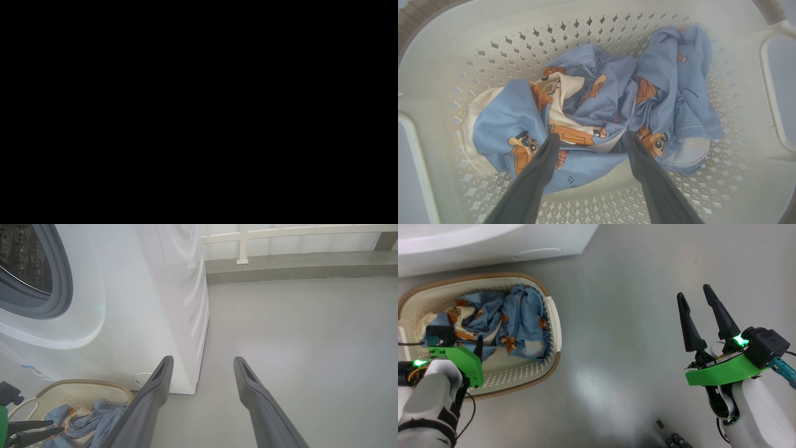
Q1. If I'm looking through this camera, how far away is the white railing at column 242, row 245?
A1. 915 mm

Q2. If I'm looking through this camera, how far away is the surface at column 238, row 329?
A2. 646 mm

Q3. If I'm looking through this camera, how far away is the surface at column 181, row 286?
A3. 309 mm

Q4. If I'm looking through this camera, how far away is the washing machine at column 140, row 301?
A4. 232 mm

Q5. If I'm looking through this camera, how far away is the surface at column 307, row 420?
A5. 371 mm

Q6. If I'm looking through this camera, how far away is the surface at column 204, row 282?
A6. 554 mm

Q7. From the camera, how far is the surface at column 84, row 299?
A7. 269 mm

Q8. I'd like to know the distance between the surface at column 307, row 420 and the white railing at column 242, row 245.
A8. 970 mm

